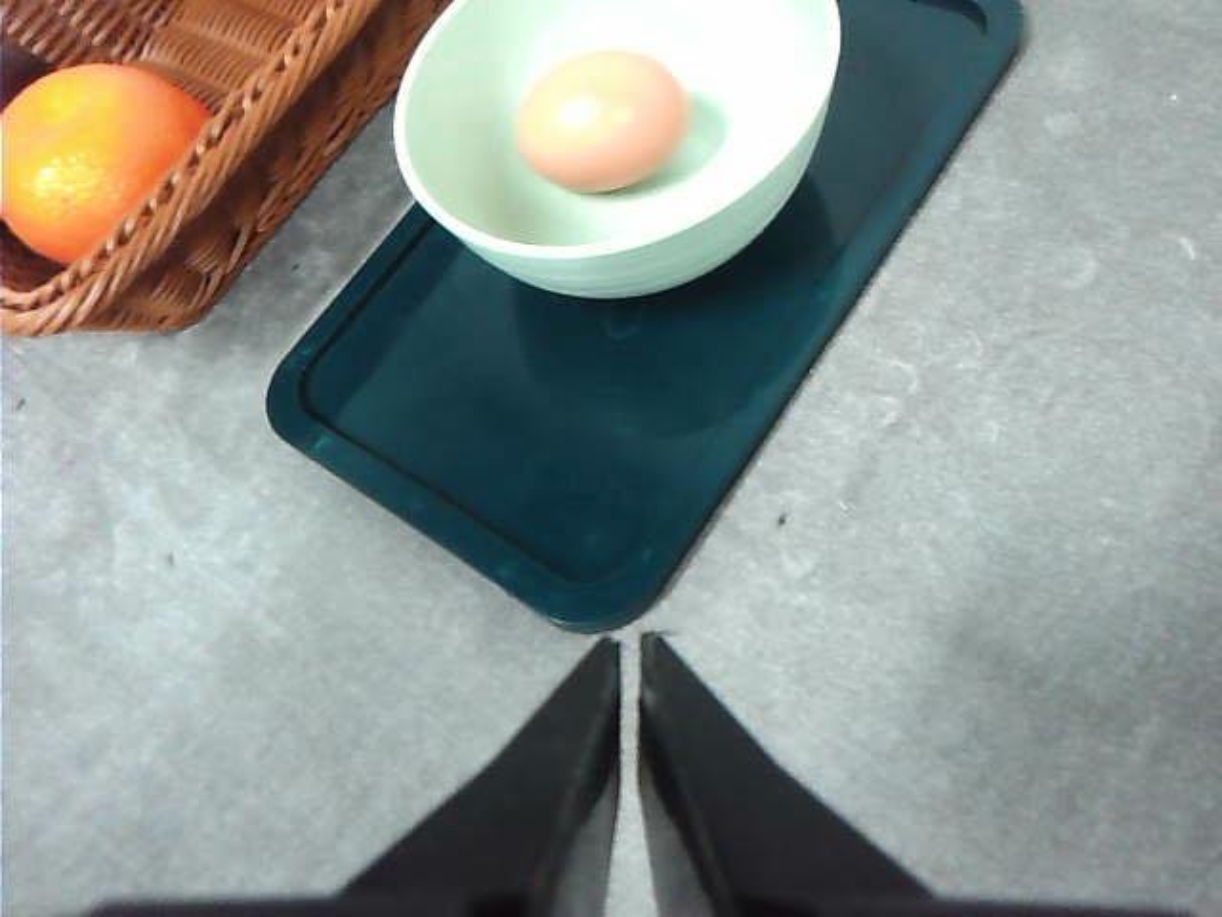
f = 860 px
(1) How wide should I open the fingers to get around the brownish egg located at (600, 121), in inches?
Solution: 2.3 in.
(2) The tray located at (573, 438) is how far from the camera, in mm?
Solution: 273 mm.
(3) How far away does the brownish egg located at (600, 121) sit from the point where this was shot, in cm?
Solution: 27.3 cm.
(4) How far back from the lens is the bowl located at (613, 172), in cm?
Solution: 27.9 cm.
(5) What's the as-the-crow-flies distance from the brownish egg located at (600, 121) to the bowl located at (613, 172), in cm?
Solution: 1.6 cm.
